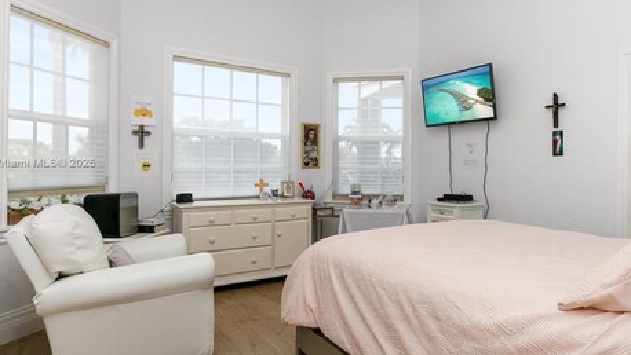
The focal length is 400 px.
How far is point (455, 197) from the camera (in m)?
3.851
